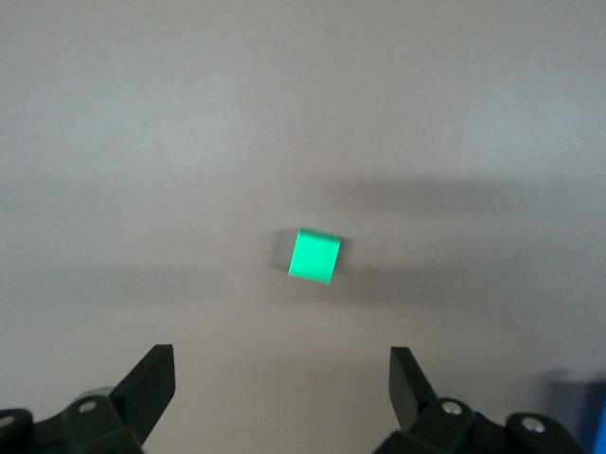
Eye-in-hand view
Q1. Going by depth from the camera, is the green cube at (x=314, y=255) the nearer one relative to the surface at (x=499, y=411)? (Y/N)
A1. Y.

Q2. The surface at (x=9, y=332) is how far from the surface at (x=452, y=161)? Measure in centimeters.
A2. Somewhere around 42.7 centimeters.

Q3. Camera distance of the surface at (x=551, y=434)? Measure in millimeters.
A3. Looks like 92 millimeters.

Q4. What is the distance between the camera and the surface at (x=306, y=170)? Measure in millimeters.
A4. 309 millimeters from the camera.

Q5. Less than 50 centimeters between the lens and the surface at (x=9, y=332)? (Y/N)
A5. Y.

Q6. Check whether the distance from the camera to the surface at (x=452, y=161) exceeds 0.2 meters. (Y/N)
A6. Y.

